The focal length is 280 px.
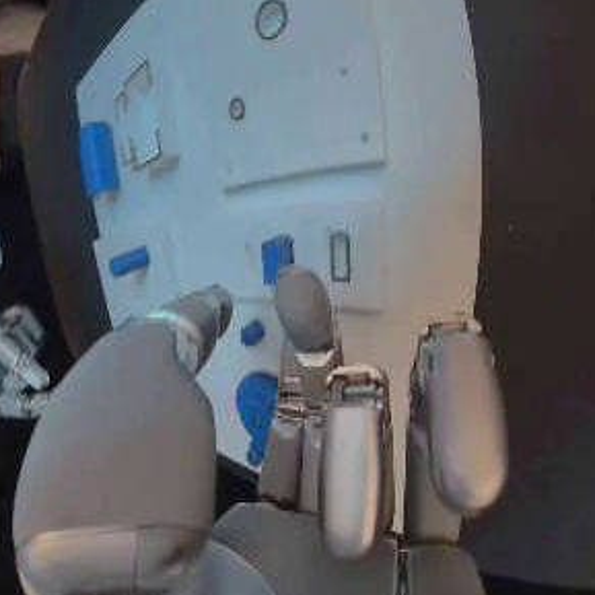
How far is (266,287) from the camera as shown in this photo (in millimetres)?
193

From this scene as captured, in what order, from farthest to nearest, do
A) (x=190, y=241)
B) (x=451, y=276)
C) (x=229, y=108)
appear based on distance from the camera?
(x=190, y=241) → (x=229, y=108) → (x=451, y=276)

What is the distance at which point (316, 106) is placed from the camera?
144mm

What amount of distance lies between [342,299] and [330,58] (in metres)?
0.108

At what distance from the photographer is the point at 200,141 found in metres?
0.191

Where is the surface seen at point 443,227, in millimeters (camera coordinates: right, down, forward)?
(76, -30, 137)

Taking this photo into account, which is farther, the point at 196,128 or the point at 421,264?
the point at 196,128

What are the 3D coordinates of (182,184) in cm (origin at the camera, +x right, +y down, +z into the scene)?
(-9.0, -7.5, 21.0)

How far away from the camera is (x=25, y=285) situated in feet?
1.386

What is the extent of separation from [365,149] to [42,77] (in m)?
0.533

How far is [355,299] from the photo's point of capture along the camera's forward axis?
16.3 centimetres

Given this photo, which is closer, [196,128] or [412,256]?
[412,256]

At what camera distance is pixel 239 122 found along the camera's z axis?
167mm

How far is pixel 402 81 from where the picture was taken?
0.128 meters

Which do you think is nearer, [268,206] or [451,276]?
[451,276]

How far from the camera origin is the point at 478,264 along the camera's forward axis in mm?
133

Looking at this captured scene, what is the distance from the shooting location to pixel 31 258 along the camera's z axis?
0.432m

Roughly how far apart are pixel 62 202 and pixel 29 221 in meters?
0.224

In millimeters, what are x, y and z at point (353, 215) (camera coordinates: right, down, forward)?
(31, -36, 155)

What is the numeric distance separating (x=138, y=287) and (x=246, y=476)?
20.1 cm

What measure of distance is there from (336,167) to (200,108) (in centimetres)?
11.0

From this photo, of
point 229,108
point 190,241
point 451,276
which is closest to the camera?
point 451,276

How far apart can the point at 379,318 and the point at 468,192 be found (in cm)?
7.5
